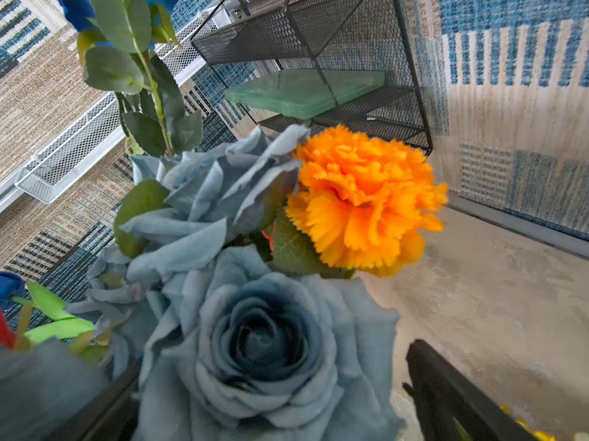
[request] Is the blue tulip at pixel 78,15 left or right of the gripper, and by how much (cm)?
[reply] left: 12.8
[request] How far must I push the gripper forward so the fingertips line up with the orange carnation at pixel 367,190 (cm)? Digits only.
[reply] 1.7
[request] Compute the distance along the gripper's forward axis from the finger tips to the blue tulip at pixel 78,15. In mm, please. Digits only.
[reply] 120
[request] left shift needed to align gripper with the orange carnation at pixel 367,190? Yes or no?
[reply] no
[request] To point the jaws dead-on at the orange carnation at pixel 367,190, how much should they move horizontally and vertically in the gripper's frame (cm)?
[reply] right: 2.5, up: 5.7
